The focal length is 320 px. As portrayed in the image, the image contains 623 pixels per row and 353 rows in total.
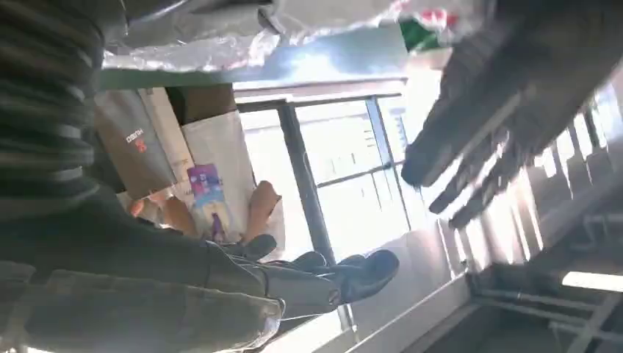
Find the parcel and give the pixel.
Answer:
(220,37)

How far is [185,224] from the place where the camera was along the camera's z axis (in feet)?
3.305

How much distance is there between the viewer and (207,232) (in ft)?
3.336
